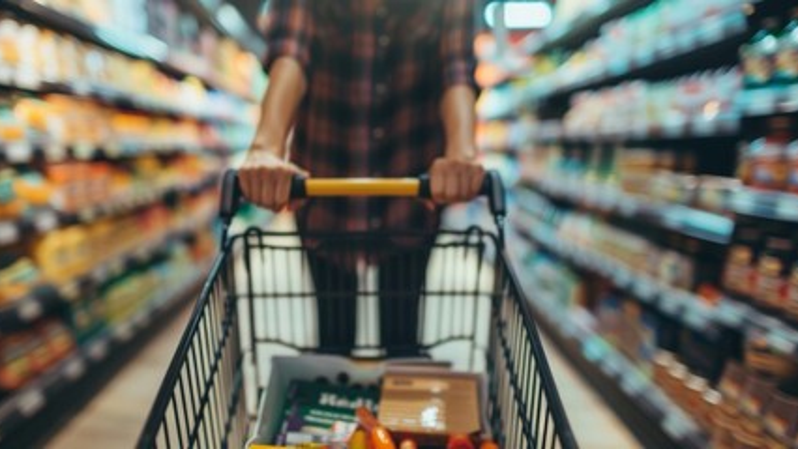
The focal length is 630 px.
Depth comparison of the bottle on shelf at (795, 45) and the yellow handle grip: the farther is the bottle on shelf.
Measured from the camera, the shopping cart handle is 1.24 metres away.
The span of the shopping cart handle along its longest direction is 0.56 metres.
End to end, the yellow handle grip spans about 0.23 metres.
